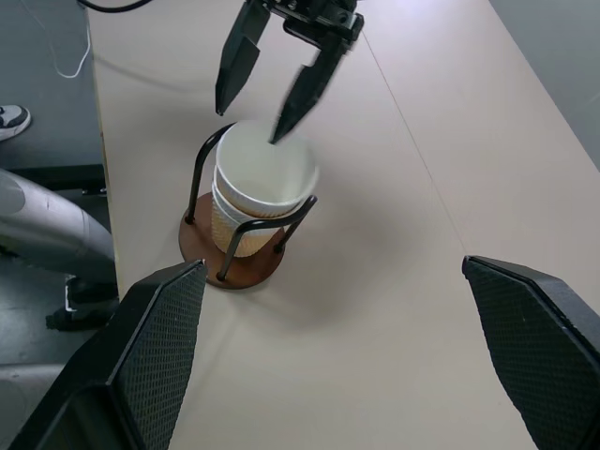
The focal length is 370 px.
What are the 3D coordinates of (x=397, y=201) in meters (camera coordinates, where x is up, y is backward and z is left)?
(0.030, -0.462, -0.128)

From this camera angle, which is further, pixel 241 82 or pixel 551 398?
pixel 241 82

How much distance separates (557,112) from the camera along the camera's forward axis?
682mm

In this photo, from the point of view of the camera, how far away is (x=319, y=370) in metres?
0.342

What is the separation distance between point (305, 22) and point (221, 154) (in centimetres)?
10.6

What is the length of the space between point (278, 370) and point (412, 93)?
1.459 ft

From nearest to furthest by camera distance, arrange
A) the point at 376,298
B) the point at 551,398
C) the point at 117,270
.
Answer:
the point at 551,398
the point at 117,270
the point at 376,298

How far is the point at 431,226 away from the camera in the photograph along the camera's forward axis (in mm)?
464

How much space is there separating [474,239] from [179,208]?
36.7cm

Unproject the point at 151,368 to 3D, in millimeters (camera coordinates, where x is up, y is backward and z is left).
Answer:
(-26, -67, 26)

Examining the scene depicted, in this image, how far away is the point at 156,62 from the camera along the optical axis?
1.399 ft

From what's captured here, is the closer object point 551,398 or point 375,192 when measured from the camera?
point 551,398

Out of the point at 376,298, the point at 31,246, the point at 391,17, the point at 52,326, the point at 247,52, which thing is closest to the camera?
the point at 247,52

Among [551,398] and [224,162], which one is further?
[224,162]

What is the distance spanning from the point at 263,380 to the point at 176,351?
0.265 meters

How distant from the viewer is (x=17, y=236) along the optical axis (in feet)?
1.473

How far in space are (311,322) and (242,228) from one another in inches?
6.06

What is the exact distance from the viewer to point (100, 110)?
14.95 inches

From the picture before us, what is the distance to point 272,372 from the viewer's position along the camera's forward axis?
1.075ft

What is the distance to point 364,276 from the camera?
40.1 cm

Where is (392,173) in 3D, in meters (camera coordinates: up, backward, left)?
(0.066, -0.478, -0.126)

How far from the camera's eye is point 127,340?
0.206 ft

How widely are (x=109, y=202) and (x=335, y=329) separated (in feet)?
0.812
